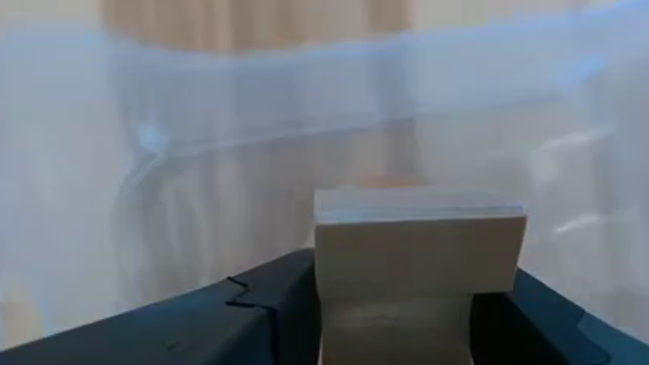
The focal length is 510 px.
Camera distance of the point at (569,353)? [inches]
roughly 2.5 in

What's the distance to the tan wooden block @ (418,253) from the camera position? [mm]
roughly 83 mm

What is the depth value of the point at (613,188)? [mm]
roughly 195 mm

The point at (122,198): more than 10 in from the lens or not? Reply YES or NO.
NO

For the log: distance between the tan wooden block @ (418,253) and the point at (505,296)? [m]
roughly 0.015 m

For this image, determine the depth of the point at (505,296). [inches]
roughly 3.2 in

